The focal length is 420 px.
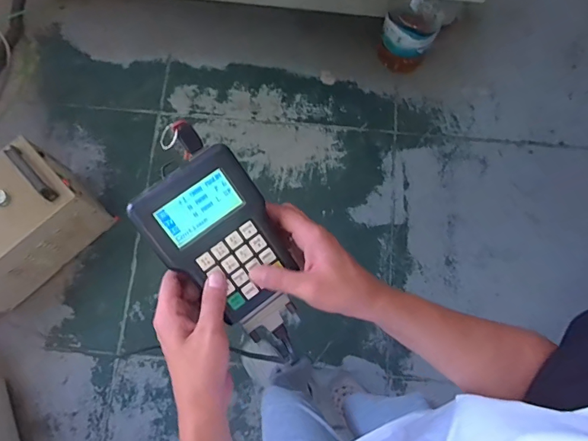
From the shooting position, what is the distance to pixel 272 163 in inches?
63.84

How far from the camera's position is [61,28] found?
1696mm

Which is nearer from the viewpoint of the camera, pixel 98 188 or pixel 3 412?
pixel 3 412

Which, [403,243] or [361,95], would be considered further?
[361,95]

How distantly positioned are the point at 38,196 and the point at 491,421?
126.5 cm

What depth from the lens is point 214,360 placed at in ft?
1.148

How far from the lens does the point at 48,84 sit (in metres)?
1.678

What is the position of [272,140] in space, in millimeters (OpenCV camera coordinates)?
(-81, -309, 1614)

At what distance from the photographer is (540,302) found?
4.870ft

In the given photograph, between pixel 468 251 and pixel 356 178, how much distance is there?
487 mm

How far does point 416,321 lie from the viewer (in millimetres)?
408

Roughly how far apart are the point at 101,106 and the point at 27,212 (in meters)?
0.603

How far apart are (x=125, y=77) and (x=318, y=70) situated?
77.3 centimetres

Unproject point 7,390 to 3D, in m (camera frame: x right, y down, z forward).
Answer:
(-0.888, 0.526, 1.298)

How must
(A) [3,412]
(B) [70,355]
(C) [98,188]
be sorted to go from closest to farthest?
(A) [3,412] → (B) [70,355] → (C) [98,188]

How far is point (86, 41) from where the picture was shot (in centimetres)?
169.4

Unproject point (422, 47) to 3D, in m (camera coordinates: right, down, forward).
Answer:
(0.478, -0.642, 1.552)

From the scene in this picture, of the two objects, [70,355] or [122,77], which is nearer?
[70,355]

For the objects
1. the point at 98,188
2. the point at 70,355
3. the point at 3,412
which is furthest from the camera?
the point at 98,188

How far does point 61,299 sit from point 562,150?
191.6 cm

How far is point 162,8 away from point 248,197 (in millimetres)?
1551

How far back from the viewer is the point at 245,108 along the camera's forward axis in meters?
1.643

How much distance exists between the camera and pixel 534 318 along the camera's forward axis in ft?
4.835
